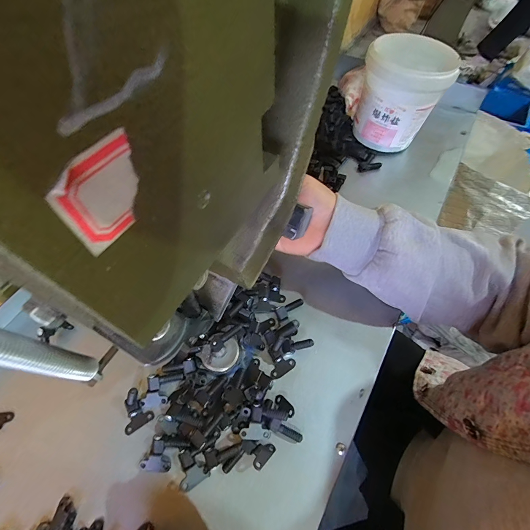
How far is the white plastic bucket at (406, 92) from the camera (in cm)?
45.1
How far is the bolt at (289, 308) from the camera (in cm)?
34.3
